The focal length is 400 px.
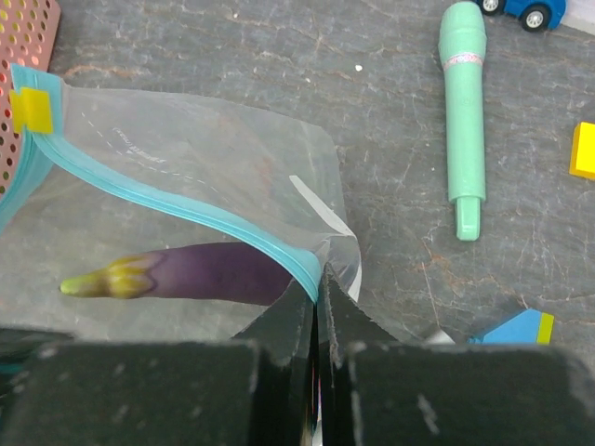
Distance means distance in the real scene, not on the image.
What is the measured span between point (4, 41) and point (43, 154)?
1.165 feet

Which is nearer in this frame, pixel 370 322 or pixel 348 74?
pixel 370 322

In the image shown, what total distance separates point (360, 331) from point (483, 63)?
0.41 m

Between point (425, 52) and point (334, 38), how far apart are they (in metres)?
0.10

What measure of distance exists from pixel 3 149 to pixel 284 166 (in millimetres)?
270

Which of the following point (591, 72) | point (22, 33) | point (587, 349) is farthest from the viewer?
point (22, 33)

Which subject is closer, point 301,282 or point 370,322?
point 370,322

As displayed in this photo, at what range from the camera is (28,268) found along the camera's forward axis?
40.2cm

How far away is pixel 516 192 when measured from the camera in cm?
36.4

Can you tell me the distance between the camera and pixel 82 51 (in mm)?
470

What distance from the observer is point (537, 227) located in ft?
1.16

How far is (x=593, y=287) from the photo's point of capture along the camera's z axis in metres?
0.33

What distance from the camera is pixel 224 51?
0.45 m

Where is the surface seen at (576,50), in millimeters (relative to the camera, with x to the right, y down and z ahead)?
(291, -179, 398)

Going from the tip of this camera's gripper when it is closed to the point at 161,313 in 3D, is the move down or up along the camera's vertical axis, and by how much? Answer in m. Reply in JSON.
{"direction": "down", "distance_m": 0.066}

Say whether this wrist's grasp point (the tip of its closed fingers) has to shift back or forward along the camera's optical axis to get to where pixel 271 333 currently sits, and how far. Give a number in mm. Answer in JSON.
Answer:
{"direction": "back", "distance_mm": 66}

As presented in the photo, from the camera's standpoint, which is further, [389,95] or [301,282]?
[389,95]

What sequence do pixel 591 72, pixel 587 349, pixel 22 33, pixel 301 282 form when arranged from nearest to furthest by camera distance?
pixel 301 282 < pixel 587 349 < pixel 591 72 < pixel 22 33

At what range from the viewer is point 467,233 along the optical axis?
1.115 ft

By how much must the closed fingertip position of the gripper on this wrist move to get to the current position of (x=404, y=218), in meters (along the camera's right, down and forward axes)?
(0.093, -0.021, 0.221)

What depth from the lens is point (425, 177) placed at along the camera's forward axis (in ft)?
1.24

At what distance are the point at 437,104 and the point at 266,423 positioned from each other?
1.350 feet

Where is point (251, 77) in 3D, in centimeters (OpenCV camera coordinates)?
(-4.8, -15.6, 43.4)

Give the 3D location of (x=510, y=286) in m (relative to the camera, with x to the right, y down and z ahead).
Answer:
(0.188, 0.056, 0.342)

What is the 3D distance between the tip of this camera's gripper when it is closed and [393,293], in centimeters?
22.3

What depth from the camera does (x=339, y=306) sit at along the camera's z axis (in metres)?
0.10

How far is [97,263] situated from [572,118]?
19.04 inches
